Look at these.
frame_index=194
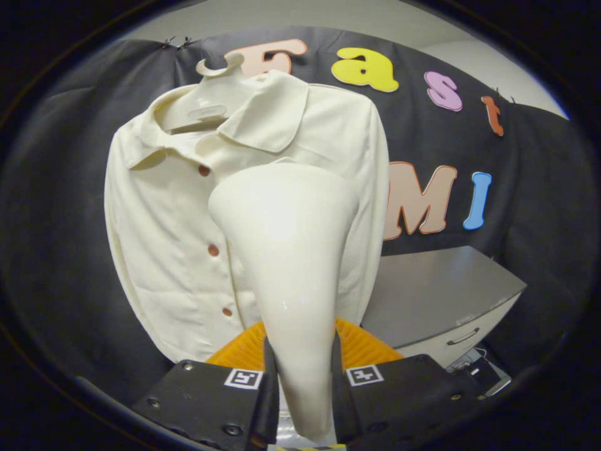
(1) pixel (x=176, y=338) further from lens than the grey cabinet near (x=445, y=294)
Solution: nope
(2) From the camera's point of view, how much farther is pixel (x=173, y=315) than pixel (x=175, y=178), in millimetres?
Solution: 40
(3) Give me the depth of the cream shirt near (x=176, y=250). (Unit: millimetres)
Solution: 208
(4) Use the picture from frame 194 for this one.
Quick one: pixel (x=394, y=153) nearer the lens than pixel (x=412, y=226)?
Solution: yep
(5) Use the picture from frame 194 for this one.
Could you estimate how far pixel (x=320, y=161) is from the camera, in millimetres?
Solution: 202
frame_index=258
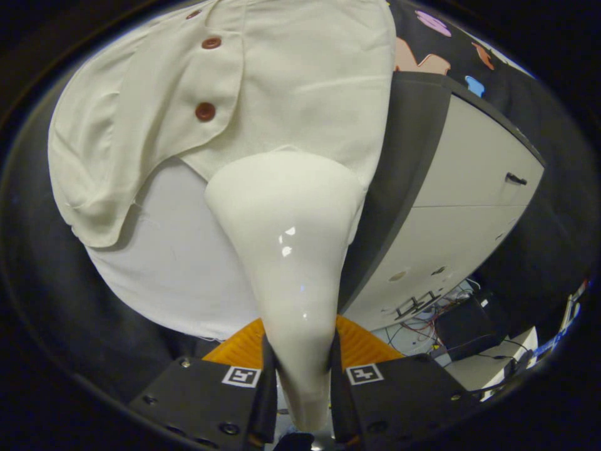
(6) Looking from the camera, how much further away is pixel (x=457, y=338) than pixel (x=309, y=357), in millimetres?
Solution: 473
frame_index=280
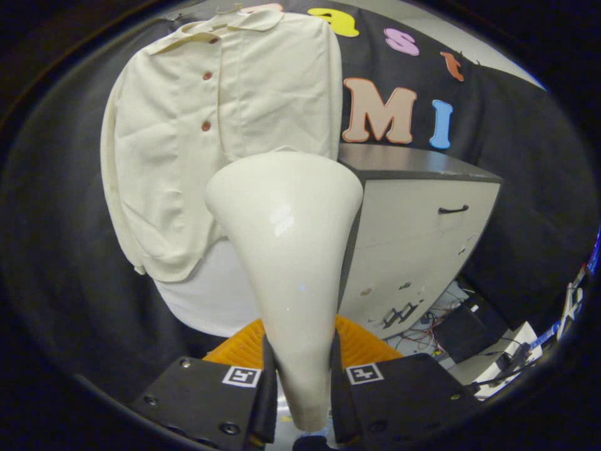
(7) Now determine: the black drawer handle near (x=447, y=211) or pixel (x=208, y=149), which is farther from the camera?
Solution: black drawer handle near (x=447, y=211)
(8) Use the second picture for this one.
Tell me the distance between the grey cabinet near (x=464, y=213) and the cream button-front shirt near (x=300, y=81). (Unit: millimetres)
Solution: 247
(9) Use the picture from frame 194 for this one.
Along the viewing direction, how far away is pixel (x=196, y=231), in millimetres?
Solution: 203
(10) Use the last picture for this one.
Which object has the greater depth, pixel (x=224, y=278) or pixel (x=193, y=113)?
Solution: pixel (x=224, y=278)
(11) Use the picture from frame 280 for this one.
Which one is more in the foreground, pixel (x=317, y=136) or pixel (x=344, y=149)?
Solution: pixel (x=317, y=136)
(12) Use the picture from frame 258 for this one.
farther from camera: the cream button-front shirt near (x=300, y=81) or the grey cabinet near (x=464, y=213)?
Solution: grey cabinet
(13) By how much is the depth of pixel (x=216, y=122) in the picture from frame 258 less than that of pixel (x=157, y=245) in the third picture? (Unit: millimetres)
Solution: 165
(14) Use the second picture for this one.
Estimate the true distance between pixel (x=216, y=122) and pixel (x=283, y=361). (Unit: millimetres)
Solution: 168
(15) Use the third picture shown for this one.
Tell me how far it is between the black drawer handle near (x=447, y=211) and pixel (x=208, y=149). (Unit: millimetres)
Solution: 438
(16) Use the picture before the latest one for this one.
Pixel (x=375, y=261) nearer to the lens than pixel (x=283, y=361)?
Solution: nope
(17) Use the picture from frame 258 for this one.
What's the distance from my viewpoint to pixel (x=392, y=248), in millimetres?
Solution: 211
